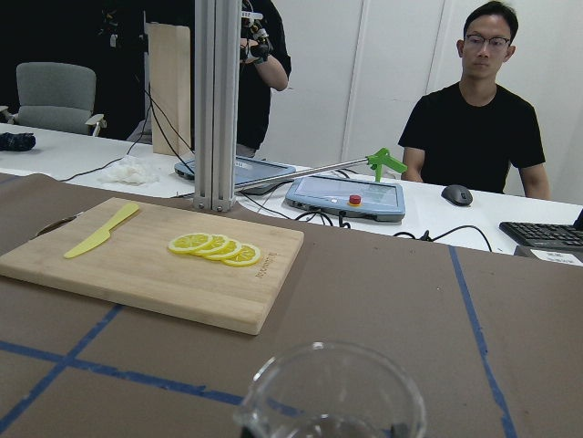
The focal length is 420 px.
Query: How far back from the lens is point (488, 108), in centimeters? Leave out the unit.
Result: 159.1
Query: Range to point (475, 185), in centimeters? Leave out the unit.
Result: 164.9
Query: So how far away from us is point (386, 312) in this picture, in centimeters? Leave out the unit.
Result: 50.0
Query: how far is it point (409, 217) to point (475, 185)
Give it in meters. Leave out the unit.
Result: 0.743
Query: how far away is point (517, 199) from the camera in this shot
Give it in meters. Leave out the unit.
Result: 1.272
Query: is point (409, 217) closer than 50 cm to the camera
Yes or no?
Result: no
